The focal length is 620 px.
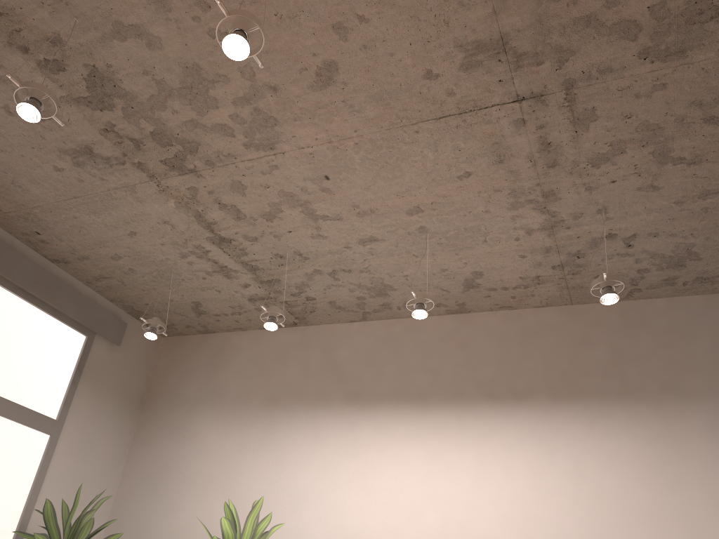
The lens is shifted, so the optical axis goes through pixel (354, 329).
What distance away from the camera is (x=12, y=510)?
11.8 ft

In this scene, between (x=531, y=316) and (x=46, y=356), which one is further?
(x=46, y=356)

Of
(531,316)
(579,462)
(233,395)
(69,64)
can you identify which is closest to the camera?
(69,64)

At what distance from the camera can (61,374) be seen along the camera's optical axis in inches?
156

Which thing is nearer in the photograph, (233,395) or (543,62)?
(543,62)

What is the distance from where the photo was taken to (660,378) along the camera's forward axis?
124 inches

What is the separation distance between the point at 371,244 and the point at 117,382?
224 cm

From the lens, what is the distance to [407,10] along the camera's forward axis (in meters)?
2.02

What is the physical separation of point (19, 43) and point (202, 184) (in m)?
0.92

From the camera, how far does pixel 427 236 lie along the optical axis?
3102mm

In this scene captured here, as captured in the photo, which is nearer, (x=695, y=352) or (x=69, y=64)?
(x=69, y=64)

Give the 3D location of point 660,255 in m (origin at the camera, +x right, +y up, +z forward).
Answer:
(1.48, 0.36, 3.00)

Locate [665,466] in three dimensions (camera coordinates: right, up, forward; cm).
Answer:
(148, -65, 296)

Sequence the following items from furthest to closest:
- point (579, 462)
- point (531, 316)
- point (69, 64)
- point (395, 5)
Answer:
point (531, 316) > point (579, 462) > point (69, 64) > point (395, 5)

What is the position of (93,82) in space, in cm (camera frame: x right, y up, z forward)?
(-105, 100, 250)

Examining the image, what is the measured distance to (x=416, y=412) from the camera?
11.9 feet

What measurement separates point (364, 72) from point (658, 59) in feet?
3.27

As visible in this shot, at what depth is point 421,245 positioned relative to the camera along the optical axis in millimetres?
3208

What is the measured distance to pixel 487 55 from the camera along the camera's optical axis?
2129 mm

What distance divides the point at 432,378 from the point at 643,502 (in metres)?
1.29

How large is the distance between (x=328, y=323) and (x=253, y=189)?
140cm

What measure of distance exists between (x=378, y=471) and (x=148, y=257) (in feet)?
6.12

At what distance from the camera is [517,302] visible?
11.8 ft
